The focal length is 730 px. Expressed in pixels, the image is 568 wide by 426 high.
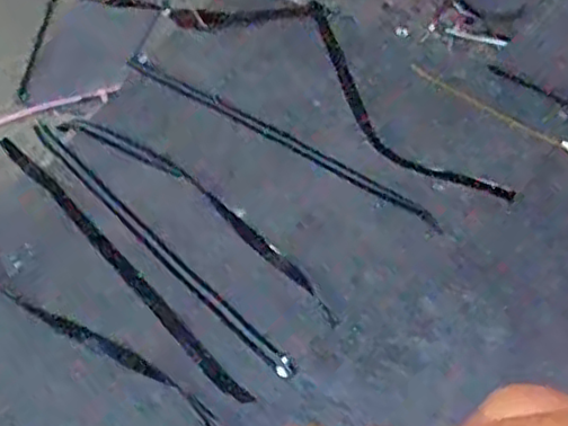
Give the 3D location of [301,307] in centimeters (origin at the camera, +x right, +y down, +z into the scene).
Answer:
(1.8, 9.9, 77.1)

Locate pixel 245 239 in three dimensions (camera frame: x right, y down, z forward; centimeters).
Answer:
(-4.3, 3.0, 82.1)

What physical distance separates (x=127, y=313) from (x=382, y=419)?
28.4 cm

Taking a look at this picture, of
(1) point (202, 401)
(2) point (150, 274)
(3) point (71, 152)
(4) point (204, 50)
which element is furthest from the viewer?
(4) point (204, 50)

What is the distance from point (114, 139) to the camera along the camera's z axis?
92.8 centimetres

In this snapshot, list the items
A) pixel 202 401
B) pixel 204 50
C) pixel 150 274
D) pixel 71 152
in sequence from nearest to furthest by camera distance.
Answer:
1. pixel 202 401
2. pixel 150 274
3. pixel 71 152
4. pixel 204 50

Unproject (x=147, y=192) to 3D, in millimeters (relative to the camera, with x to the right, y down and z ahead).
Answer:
(-160, -24, 864)

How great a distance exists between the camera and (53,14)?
1081 mm

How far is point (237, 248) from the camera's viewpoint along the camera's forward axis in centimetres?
81.3

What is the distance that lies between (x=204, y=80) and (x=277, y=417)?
1.607 ft

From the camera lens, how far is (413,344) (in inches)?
29.45

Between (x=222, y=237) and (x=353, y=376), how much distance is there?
0.704 ft

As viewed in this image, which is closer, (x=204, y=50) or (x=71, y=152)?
(x=71, y=152)

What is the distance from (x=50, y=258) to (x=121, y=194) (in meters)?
0.111

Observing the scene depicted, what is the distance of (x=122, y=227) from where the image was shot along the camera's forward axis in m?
0.837

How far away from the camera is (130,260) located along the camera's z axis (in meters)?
0.813

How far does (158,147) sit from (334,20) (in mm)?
373

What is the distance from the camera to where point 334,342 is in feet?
2.468

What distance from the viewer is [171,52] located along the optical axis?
3.414 feet

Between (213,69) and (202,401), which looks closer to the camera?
(202,401)

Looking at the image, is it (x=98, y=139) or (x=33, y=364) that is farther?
(x=98, y=139)

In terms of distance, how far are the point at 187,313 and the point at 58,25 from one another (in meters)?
0.530

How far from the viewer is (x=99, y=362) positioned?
29.32 inches
